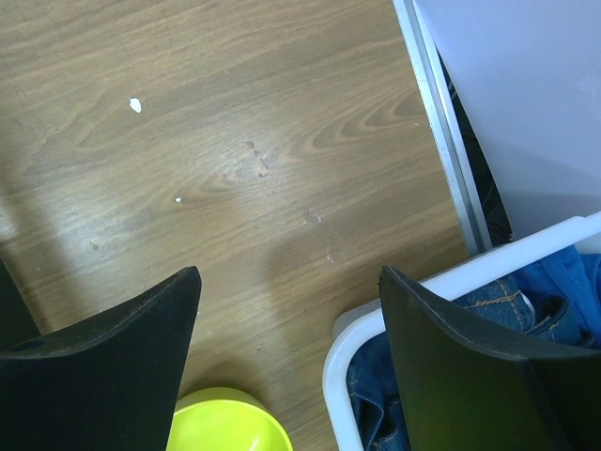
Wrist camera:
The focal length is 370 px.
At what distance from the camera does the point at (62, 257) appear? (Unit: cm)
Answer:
26.5
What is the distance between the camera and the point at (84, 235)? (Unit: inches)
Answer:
10.5
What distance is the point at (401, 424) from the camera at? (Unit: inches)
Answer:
9.5
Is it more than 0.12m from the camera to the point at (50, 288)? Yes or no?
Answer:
yes
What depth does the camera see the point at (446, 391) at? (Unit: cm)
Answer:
7.9
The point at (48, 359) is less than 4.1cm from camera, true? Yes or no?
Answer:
no
